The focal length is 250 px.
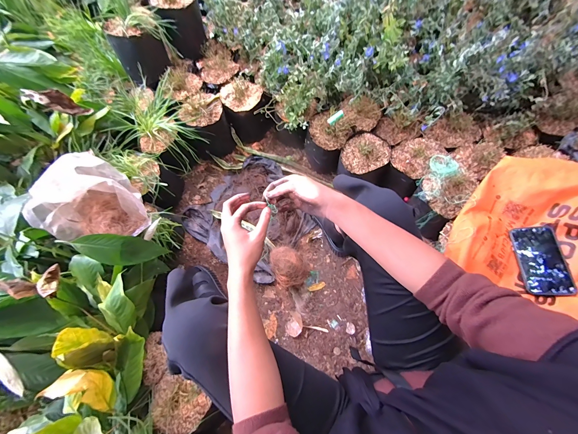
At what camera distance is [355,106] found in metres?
0.821

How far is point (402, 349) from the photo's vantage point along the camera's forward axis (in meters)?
0.434

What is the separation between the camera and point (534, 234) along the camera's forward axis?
0.564 meters

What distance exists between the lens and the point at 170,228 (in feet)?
2.488

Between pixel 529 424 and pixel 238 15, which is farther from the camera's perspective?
pixel 238 15

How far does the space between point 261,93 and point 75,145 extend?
595 millimetres

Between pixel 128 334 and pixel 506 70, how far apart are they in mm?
1129

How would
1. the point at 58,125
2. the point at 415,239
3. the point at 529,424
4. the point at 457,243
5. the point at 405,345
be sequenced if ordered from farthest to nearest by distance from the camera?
the point at 58,125 > the point at 457,243 > the point at 405,345 > the point at 415,239 > the point at 529,424

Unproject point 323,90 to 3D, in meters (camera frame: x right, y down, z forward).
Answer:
(0.107, -0.394, 0.778)

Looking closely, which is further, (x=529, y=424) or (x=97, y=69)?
(x=97, y=69)

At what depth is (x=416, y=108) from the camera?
2.538 ft

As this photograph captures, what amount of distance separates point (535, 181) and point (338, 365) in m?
0.663

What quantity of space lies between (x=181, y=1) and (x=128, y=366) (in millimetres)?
1096

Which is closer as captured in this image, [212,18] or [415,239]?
[415,239]

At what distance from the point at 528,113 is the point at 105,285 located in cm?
120.7

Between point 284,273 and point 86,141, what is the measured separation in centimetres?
71.3

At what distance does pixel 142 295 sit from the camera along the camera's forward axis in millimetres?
623

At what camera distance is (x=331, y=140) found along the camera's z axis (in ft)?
2.664

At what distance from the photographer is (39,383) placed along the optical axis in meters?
0.532

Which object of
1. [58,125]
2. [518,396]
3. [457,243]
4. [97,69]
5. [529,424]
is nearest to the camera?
[529,424]

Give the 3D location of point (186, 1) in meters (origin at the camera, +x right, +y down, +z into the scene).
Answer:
(-0.350, -0.734, 0.851)

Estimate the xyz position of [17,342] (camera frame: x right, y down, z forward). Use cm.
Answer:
(-59.6, 27.6, 54.9)

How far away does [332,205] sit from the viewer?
1.256 feet
